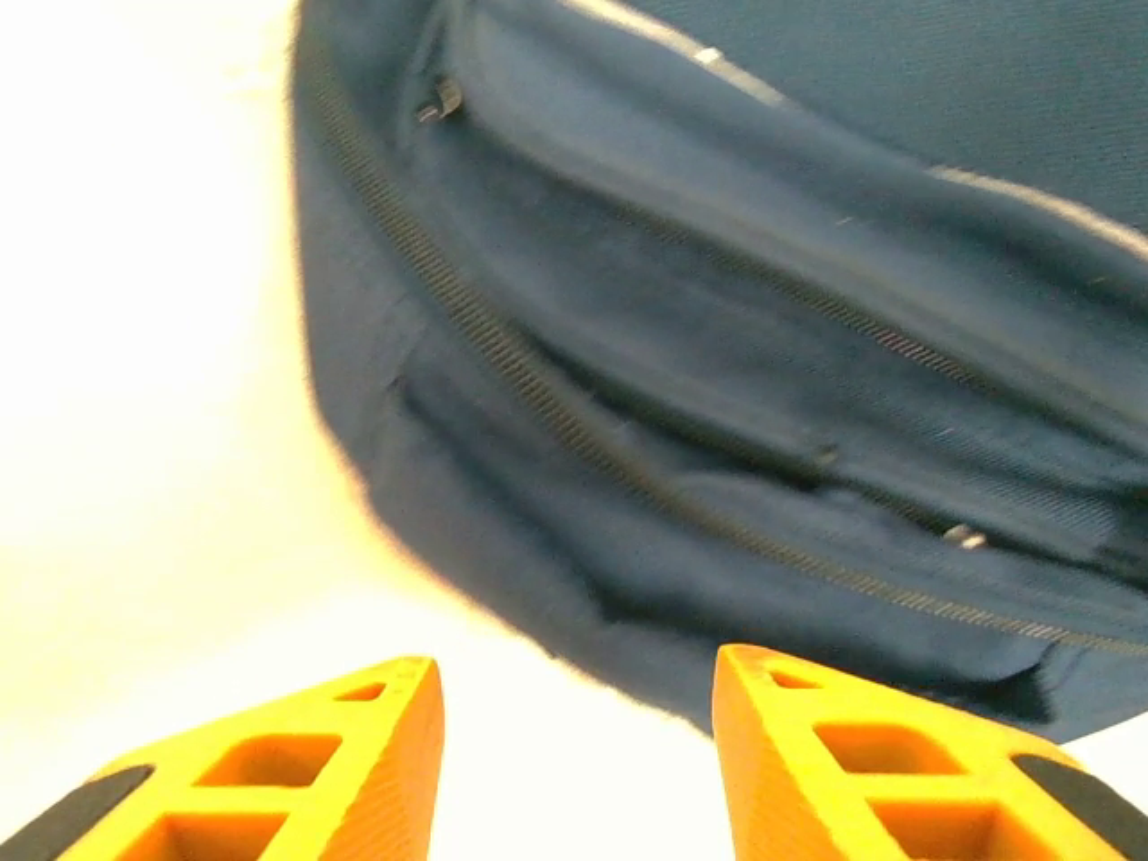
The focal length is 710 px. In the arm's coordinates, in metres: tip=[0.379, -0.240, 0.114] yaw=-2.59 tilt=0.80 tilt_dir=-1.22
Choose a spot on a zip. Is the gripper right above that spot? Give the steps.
Zip: pixel (329, 108)
Spot straight below the gripper: (510, 677)
Gap right in the picture ≈ -0.054 m
Gap up in the picture ≈ 0.138 m
Picture right, in the arm's axes = (cos(yaw), sin(yaw)) = (cos(-2.59), sin(-2.59)) = (-0.852, -0.524)
Picture up, in the arm's axes = (-sin(yaw), cos(yaw)) = (0.524, -0.852)
Move = gap right * picture right + gap up * picture up = -0.054 * (-0.852, -0.524) + 0.138 * (0.524, -0.852) = (0.118, -0.089) m
Goal = tip + move = (0.379, -0.240) + (0.118, -0.089) = (0.497, -0.329) m
Length of the move = sqrt(0.118^2 + (-0.089)^2) = 0.148 m
Lined up (within 0.02 m)? 0.148 >= 0.02, so no
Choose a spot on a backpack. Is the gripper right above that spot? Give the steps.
Backpack: pixel (727, 314)
Spot straight below the gripper: (510, 677)
Gap right in the picture ≈ 0.048 m
Gap up in the picture ≈ 0.087 m
Picture right, in the arm's axes = (cos(yaw), sin(yaw)) = (cos(-2.59), sin(-2.59)) = (-0.852, -0.524)
Picture up, in the arm's axes = (-sin(yaw), cos(yaw)) = (0.524, -0.852)
Move = gap right * picture right + gap up * picture up = 0.048 * (-0.852, -0.524) + 0.087 * (0.524, -0.852) = (0.005, -0.099) m
Goal = tip + move = (0.379, -0.240) + (0.005, -0.099) = (0.384, -0.339) m
Length of the move = sqrt(0.005^2 + (-0.099)^2) = 0.099 m
Lined up (within 0.02 m)? 0.099 >= 0.02, so no
